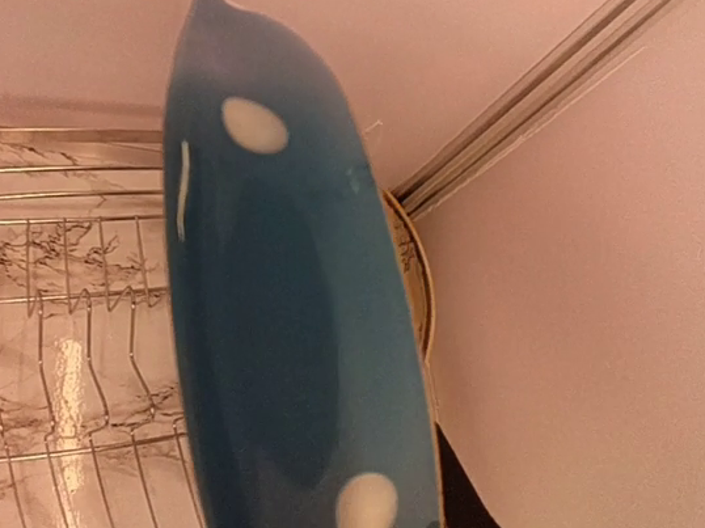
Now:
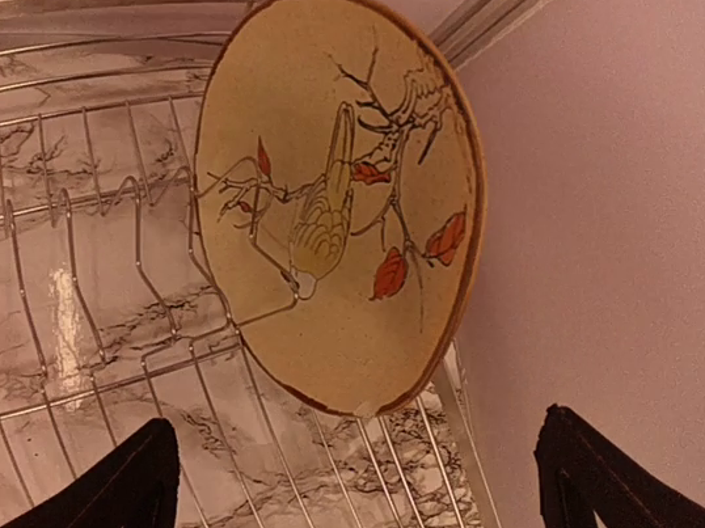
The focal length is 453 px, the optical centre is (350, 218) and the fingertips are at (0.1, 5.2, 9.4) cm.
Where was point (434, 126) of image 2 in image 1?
[405, 267]
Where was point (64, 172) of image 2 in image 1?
[116, 266]
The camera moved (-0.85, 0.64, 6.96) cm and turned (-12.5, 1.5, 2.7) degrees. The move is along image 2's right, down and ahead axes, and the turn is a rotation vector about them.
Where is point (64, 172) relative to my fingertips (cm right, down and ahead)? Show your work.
In image 1: (116, 266)
Lens distortion: too large to triangulate
Depth ≈ 25.5 cm
Right of the camera ≈ -18.7 cm
Down from the camera ≈ -3.0 cm
Offset = (right, down, depth) - fingertips = (-18.7, -3.0, 25.5) - (0.1, 5.2, 9.4) = (-18.8, -8.2, 16.1) cm
Between the fingers? no
